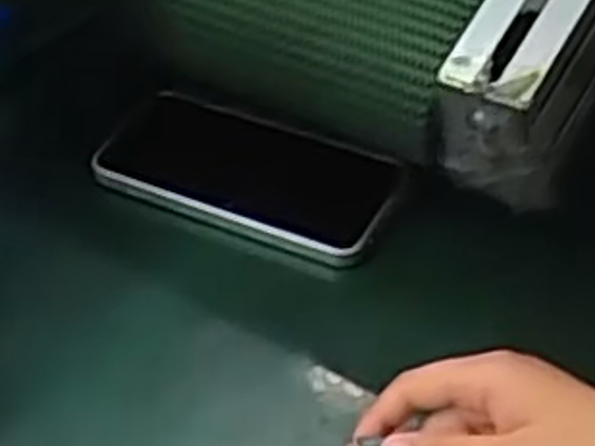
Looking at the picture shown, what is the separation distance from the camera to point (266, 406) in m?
0.51

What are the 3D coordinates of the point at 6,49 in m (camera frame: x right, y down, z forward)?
(-0.182, -0.108, 0.699)

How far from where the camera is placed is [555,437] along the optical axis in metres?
0.42

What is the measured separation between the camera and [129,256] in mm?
609

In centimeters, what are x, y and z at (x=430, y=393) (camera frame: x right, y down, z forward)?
(5.4, 7.1, 46.6)

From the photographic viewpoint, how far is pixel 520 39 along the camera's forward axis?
485mm

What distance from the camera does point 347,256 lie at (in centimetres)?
57.6

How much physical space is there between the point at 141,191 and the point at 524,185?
21.3cm

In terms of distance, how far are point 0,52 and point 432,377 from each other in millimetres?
374

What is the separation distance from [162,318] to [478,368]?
0.18 meters

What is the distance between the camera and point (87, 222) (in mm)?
620

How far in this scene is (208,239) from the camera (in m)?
0.60

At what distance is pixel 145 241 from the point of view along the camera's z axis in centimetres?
61.5

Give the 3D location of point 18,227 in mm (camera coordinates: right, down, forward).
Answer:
(-154, 3, 609)

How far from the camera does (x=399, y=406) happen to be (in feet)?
1.55
